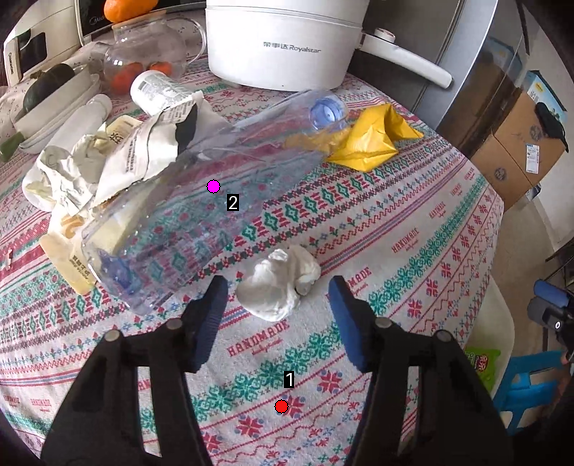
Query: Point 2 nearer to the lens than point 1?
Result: nope
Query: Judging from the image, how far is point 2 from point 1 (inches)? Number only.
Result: 6.4
